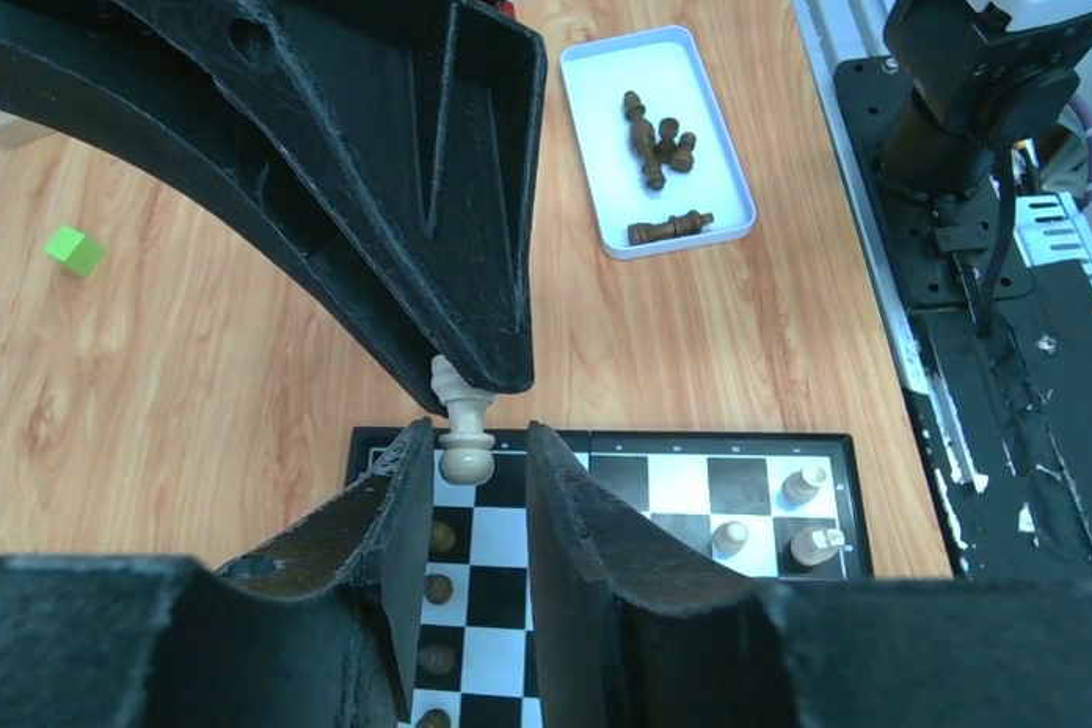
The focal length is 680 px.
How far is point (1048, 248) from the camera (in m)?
0.410
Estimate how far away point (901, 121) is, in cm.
40.8
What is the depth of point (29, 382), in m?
0.479
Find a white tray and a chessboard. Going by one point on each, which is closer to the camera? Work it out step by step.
White tray: pixel (647, 61), depth ≈ 51.5 cm
Chessboard: pixel (697, 480), depth ≈ 36.9 cm
Depths: 36.9 < 51.5
Closer: chessboard
